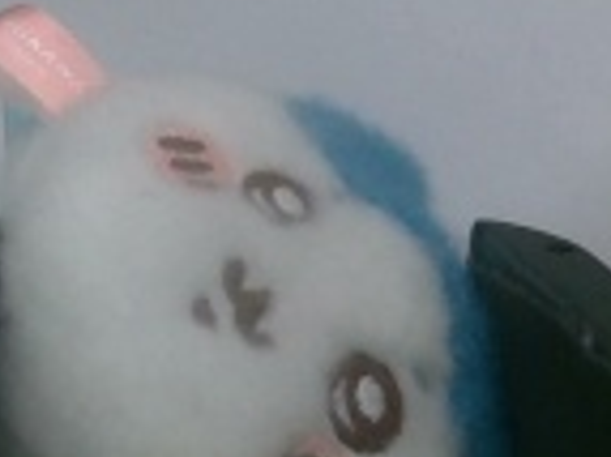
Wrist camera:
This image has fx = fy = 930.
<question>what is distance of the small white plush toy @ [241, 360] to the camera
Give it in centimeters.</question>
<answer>8.2</answer>
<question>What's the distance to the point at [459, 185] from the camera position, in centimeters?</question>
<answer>27.7</answer>
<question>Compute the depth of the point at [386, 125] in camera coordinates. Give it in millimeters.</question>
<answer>287</answer>
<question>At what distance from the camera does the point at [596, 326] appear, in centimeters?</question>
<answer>7.8</answer>
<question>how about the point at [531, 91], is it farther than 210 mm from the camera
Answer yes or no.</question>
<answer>yes</answer>
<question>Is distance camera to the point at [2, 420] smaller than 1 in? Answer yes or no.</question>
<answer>no</answer>
